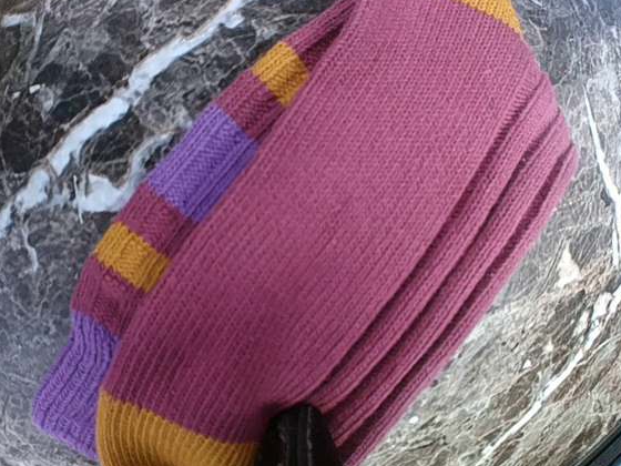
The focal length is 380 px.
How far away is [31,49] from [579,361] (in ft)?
0.701

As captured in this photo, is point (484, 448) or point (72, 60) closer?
point (72, 60)

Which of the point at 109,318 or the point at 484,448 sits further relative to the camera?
the point at 484,448

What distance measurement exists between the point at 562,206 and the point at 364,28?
89 mm

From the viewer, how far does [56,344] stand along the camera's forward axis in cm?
8.1

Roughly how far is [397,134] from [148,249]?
0.192 ft

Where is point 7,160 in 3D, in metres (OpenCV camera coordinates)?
(-0.074, -0.018, 0.072)

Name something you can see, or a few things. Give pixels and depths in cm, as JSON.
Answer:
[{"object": "sock", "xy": [366, 211], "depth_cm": 8.0}]

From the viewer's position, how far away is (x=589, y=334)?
0.124 m

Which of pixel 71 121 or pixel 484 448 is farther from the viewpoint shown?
pixel 484 448

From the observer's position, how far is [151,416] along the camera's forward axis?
7.0 centimetres

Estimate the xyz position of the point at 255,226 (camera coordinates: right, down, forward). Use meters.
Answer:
(-0.011, -0.001, 0.075)

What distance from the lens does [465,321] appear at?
8.9 cm

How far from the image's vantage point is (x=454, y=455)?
0.117m

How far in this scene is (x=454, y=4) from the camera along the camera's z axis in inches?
3.01

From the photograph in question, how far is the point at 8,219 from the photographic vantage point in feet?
0.243

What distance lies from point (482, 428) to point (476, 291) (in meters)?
0.069

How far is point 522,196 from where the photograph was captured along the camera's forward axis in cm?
8.6
